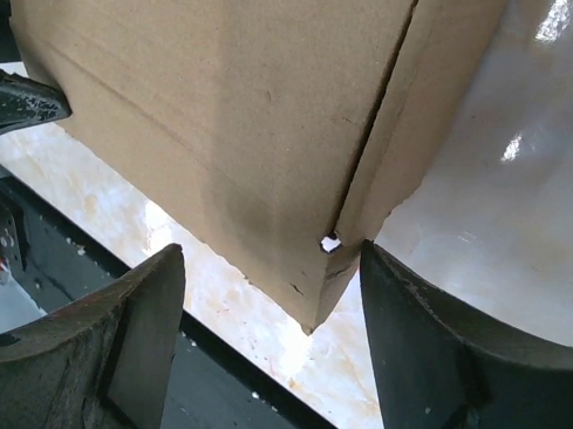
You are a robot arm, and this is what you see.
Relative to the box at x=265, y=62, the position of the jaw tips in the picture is lower.
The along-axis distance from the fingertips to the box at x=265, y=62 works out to 2 centimeters.
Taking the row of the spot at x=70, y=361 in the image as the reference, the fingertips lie above it.
